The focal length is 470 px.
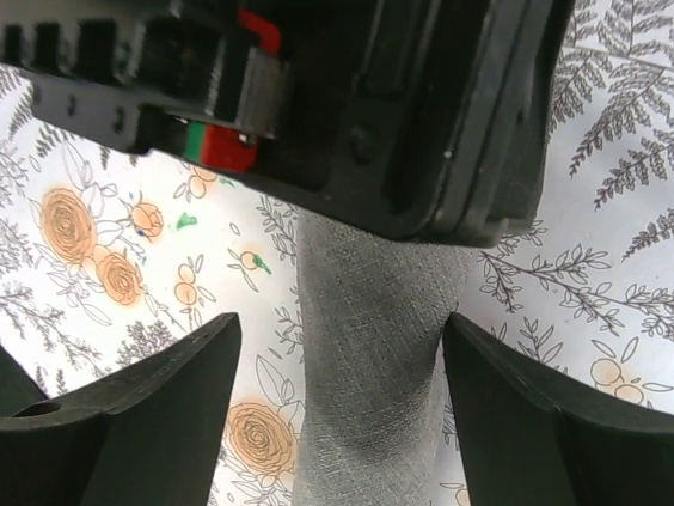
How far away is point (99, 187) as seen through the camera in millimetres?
228

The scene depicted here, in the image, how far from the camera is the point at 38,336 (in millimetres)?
278

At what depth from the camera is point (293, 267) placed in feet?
0.633

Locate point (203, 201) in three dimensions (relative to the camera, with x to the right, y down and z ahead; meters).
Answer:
(-0.058, -0.022, 0.204)

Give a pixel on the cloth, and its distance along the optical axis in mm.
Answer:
[342,318], 137 mm

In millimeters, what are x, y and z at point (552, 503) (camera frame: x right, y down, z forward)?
(33, 39, 71)

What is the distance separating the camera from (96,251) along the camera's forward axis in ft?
0.787

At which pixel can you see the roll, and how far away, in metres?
(374, 378), 0.140 metres

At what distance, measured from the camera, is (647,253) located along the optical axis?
0.140 meters

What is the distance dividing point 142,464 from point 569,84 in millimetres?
146

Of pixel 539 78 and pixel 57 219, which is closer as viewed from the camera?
pixel 539 78

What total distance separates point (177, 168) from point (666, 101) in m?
0.179

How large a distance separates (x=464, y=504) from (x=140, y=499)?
149 millimetres

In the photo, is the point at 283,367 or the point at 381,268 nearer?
the point at 381,268

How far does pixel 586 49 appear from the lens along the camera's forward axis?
135 millimetres

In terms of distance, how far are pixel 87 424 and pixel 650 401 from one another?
0.162m

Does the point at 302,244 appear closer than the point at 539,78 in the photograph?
No

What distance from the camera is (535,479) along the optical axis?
0.252ft

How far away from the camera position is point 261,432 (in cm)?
22.2
